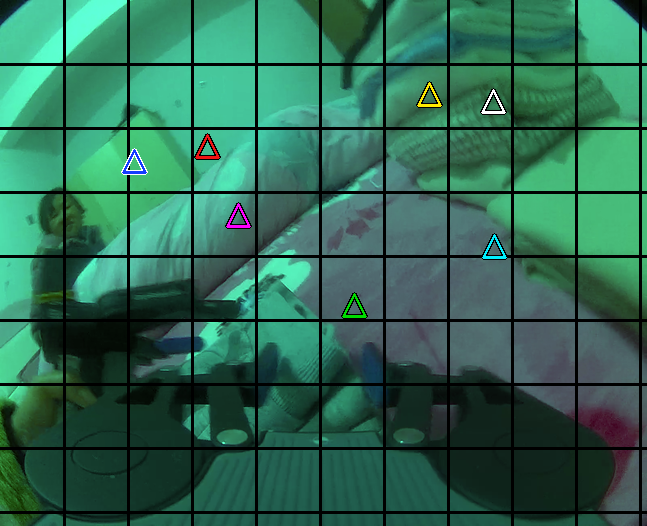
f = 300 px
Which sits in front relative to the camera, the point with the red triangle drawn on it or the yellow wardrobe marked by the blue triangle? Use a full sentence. In this photo, of the point with the red triangle drawn on it and the yellow wardrobe marked by the blue triangle, the one closer to the camera is the yellow wardrobe marked by the blue triangle.
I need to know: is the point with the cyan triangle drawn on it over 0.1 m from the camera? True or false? True.
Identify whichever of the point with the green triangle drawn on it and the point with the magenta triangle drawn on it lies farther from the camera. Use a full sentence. In this photo, of the point with the green triangle drawn on it and the point with the magenta triangle drawn on it, the more distant one is the point with the magenta triangle drawn on it.
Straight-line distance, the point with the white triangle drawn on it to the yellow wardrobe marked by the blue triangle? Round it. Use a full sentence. The straight-line distance between the point with the white triangle drawn on it and the yellow wardrobe marked by the blue triangle is 2.32 m.
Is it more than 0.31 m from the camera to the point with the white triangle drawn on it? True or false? False.
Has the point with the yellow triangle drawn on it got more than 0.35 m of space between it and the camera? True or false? False.
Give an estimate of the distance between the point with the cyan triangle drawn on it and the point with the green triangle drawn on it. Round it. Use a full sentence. Straight-line distance, the point with the cyan triangle drawn on it to the point with the green triangle drawn on it: 0.14 m.
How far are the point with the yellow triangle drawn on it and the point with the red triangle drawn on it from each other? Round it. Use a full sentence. The distance separating the point with the yellow triangle drawn on it and the point with the red triangle drawn on it is roughly 2.43 m.
